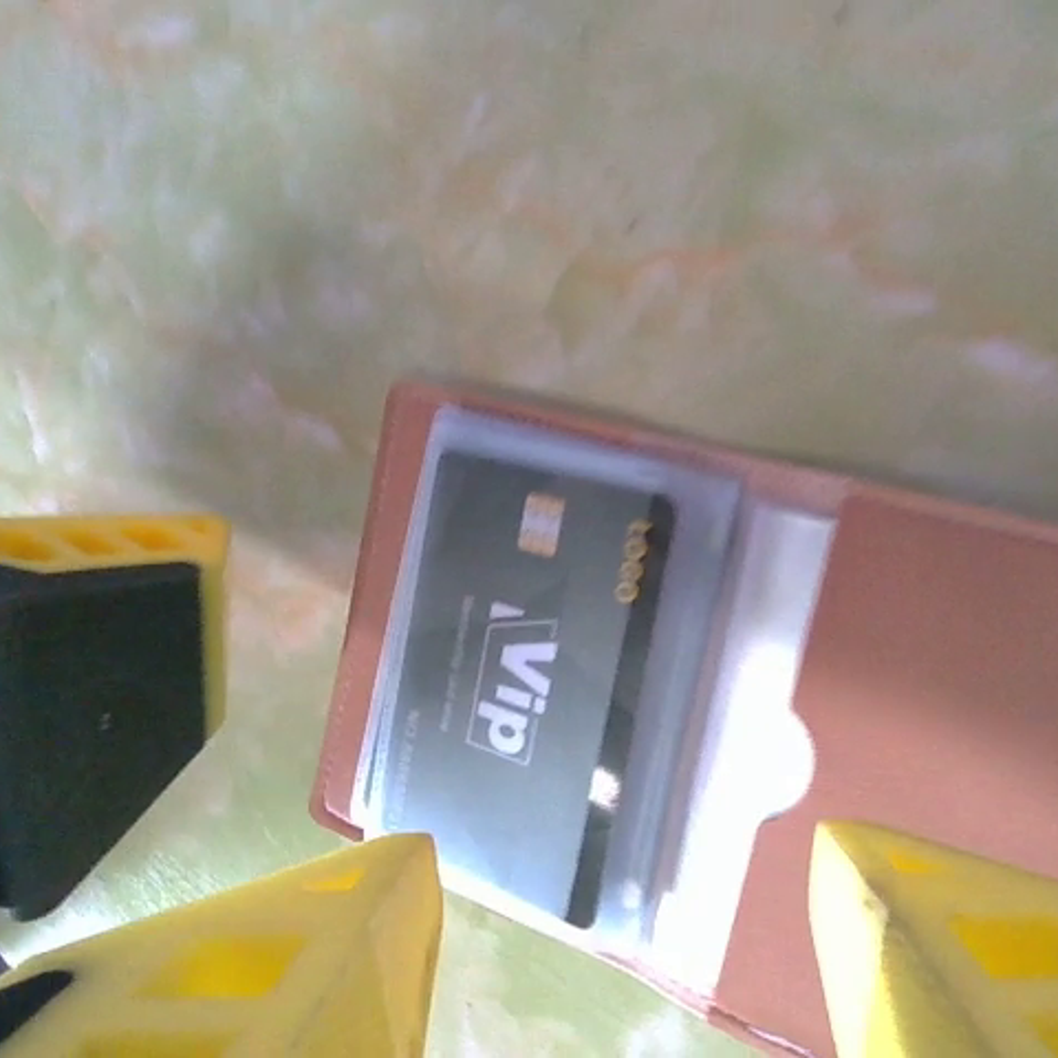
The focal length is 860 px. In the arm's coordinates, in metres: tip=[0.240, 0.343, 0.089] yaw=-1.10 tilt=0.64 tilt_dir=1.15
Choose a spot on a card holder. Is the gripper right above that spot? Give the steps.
Card holder: pixel (942, 671)
Going straight down, the gripper lands at: (785, 745)
Gap right in the picture ≈ 0.027 m
Gap up in the picture ≈ 0.013 m
Picture right, in the arm's axes = (cos(yaw), sin(yaw)) = (cos(-1.10), sin(-1.10)) = (0.454, -0.891)
Picture up, in the arm's axes = (-sin(yaw), cos(yaw)) = (0.891, 0.454)
Move = gap right · picture right + gap up · picture up = 0.027 · (0.454, -0.891) + 0.013 · (0.891, 0.454) = (0.024, -0.018) m
Goal = tip + move = (0.240, 0.343) + (0.024, -0.018) = (0.264, 0.325) m
Length of the move = √(0.024² + (-0.018)²) = 0.030 m
Lined up (within 0.02 m)? 0.030 ≥ 0.02, so no
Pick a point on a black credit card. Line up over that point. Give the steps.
Black credit card: pixel (530, 622)
Going straight down, the gripper lands at: (785, 745)
Gap right in the picture ≈ -0.052 m
Gap up in the picture ≈ 0.022 m
Picture right, in the arm's axes = (cos(yaw), sin(yaw)) = (cos(-1.10), sin(-1.10)) = (0.454, -0.891)
Picture up, in the arm's axes = (-sin(yaw), cos(yaw)) = (0.891, 0.454)
Move = gap right · picture right + gap up · picture up = -0.052 · (0.454, -0.891) + 0.022 · (0.891, 0.454) = (-0.004, 0.056) m
Goal = tip + move = (0.240, 0.343) + (-0.004, 0.056) = (0.236, 0.399) m
Length of the move = √((-0.004)² + 0.056²) = 0.056 m
Lined up before the move (within 0.02 m)? 0.056 ≥ 0.02, so no
